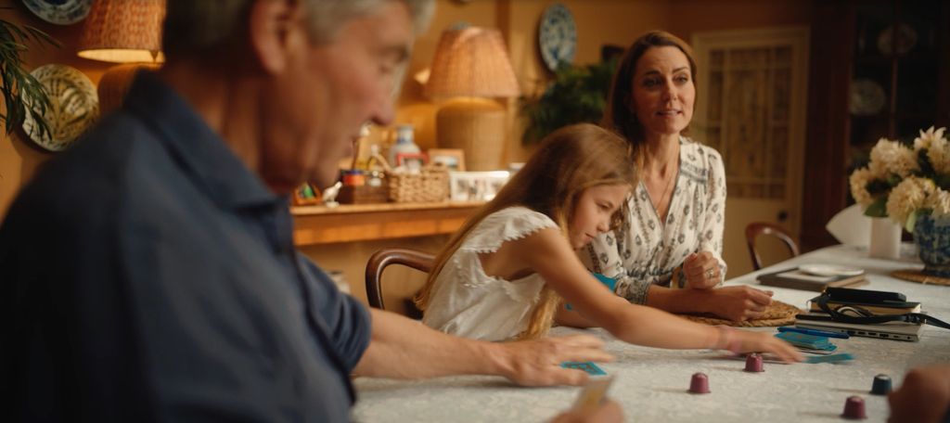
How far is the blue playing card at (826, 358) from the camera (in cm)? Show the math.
Edges: (803, 361), (854, 357)
Real size ~ 9.1 cm
Size in pixels = sqrt((854 - 803)**2 + (361 - 357)**2) = 51 px
Focal length ~ 810 px
Depth = focal length * real size / size in pixels = 810 * 9.1 / 51 = 144.5 cm
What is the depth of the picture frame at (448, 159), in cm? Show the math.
Edges: (428, 159), (465, 160)
Real size ~ 18.6 cm
Size in pixels = sqrt((465 - 428)**2 + (160 - 159)**2) = 37 px
Depth = focal length * real size / size in pixels = 810 * 18.6 / 37 = 407.2 cm
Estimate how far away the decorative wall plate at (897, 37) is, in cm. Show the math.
Edges: (877, 39), (917, 39)
Real size ~ 25.6 cm
Size in pixels = 917 - 877 = 40 px
Depth = focal length * real size / size in pixels = 810 * 25.6 / 40 = 518.4 cm
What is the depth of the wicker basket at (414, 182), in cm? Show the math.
Edges: (386, 186), (450, 183)
Real size ~ 29.3 cm
Size in pixels = sqrt((450 - 386)**2 + (186 - 183)**2) = 64 px
Depth = focal length * real size / size in pixels = 810 * 29.3 / 64 = 370.8 cm
